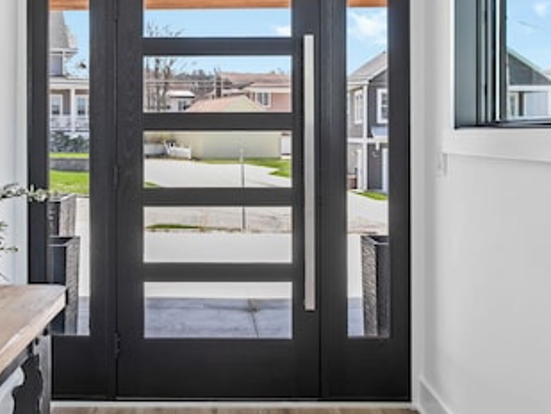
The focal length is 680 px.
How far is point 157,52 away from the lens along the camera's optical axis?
306cm

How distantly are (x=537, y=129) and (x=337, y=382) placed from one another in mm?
1620

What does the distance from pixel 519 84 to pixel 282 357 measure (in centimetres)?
157

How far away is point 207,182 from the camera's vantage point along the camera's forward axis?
313 cm

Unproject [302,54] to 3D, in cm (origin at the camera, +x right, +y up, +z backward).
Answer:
(12, 70, -310)

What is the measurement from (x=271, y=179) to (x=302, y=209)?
0.65 feet

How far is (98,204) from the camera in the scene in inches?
121

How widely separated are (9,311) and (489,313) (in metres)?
1.61

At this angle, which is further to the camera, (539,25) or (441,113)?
(441,113)

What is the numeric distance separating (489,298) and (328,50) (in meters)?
1.32

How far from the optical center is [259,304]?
319 cm

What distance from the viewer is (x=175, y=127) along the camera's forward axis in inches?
122

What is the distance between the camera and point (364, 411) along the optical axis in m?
3.18

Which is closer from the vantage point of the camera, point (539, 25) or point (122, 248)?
point (539, 25)

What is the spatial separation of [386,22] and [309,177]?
80cm

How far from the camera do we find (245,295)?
10.5 ft

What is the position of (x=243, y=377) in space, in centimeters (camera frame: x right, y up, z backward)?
(-16, -79, -319)

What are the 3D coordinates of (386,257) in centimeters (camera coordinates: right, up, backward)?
(50, -23, -323)

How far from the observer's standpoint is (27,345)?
1631mm

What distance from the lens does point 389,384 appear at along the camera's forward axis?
3248mm

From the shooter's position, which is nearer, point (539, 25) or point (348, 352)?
point (539, 25)
